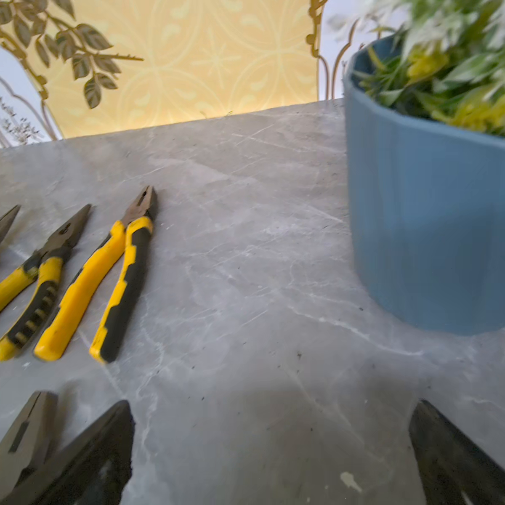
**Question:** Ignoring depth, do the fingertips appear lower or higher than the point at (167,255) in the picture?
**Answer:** lower

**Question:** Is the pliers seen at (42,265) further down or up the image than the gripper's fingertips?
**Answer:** up

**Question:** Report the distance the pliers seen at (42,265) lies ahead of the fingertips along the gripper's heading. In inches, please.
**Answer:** 5.8

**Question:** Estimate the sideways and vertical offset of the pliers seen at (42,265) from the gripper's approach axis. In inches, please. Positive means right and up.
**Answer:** -7.5, -1.1

